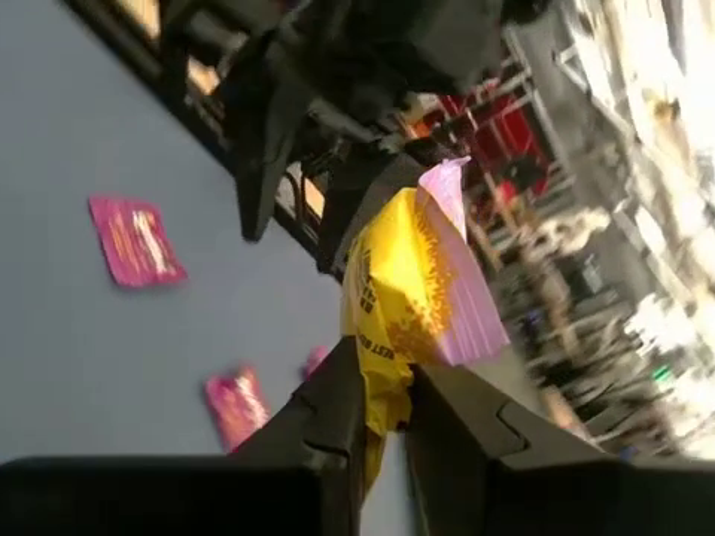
Query: Can you tell how far the yellow packet at (x=411, y=286) is from the camera? Roughly is fine.
Result: about 10 cm
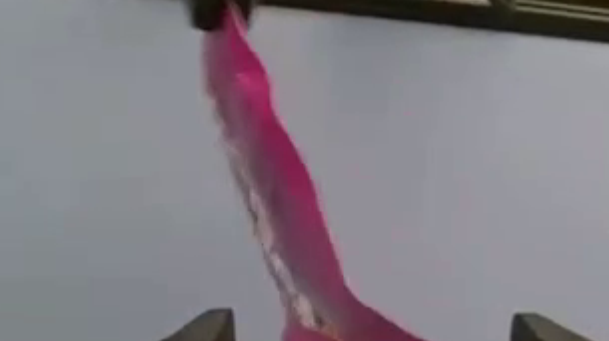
Query: Can you tell how far pixel (x=68, y=200) is from the camera? Roughly is fine.
Result: about 32 cm
